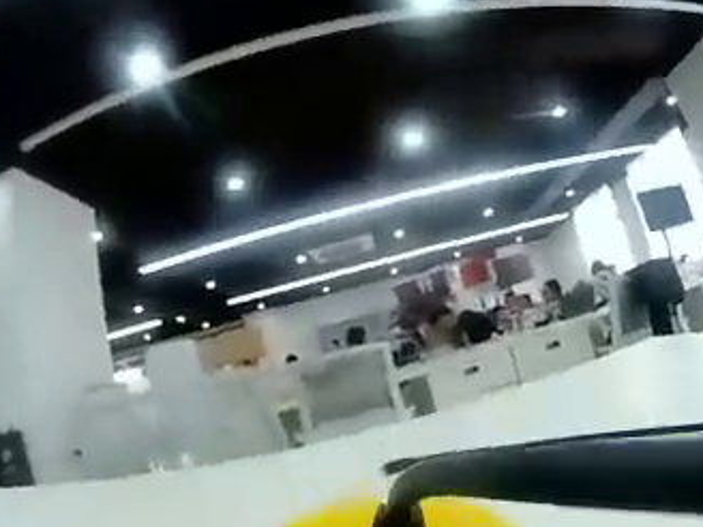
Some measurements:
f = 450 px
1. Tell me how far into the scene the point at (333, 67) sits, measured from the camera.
It's roughly 300.4cm from the lens.
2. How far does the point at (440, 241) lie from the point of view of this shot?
Depth: 441.7cm.
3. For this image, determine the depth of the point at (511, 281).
The depth is 392.5cm.
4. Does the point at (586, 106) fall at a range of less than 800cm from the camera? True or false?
True
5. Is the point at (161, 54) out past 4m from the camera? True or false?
False
